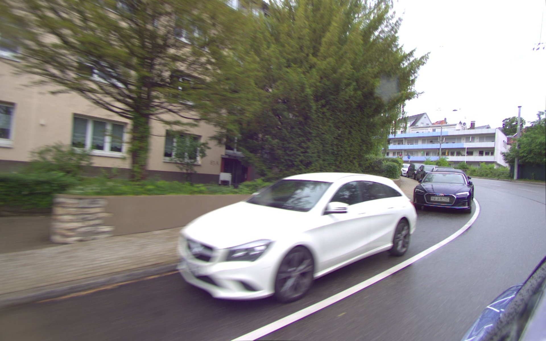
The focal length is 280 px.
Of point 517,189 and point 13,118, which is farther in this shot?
point 517,189

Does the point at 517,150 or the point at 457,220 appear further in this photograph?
the point at 517,150

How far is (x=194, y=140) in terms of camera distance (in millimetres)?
14171

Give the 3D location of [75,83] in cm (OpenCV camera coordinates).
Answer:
(-341, -142, 498)

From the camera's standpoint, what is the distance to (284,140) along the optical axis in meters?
8.92

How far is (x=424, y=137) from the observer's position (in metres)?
67.3

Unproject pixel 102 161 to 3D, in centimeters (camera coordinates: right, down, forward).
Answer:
(-650, -21, 1101)

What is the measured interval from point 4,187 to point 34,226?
7.10 ft

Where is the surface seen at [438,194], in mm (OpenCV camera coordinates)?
(5915, 910, 9852)

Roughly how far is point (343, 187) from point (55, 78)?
5.75 m

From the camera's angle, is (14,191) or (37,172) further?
(37,172)

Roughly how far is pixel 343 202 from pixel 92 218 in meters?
4.40

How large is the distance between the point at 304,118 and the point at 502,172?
39.7m

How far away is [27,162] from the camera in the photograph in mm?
9362

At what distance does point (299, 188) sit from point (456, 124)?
2899 inches

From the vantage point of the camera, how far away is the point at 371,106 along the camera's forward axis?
10104mm

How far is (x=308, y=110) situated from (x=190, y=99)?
13.0 feet

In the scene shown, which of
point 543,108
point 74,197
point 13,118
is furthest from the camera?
point 543,108

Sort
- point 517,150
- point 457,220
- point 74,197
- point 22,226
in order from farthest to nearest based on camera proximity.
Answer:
point 517,150, point 457,220, point 22,226, point 74,197

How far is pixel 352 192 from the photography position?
450 cm

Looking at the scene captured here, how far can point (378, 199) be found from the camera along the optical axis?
4584 millimetres

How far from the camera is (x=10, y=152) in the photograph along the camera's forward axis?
923cm

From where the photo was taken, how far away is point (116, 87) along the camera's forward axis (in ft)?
18.1
